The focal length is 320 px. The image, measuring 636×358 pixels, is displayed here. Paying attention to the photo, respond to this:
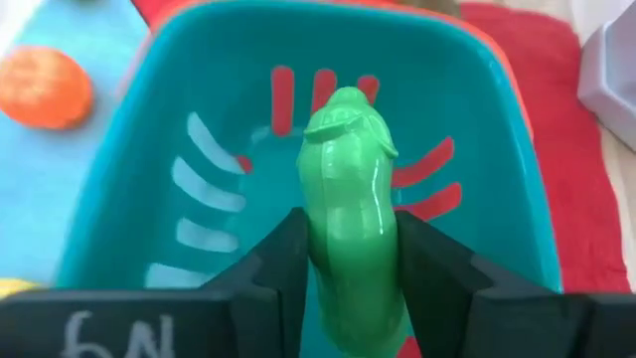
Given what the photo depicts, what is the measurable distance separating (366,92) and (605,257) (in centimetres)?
19.7

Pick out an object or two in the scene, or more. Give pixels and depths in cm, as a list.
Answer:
- green toy vegetable [350,189]: 9.5 cm

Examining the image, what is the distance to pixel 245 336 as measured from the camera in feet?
0.14

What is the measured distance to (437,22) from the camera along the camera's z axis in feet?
0.53

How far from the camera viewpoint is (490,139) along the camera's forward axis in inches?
5.75

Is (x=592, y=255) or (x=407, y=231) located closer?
(x=407, y=231)

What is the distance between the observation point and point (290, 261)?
0.243ft

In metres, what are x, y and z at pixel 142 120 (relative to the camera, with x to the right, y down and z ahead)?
(-0.072, -0.023, 0.132)

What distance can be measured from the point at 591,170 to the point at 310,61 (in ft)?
0.74

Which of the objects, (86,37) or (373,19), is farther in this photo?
(86,37)

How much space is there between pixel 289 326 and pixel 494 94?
0.13 meters

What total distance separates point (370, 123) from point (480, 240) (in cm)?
8.5

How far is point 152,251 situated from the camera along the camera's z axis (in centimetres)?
15.1

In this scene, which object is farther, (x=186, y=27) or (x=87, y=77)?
(x=87, y=77)

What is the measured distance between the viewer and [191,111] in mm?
172

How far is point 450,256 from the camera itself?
0.248ft

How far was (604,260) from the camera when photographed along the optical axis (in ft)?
0.71

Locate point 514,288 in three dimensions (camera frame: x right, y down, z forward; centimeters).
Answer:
(3.8, 2.1, 6.1)
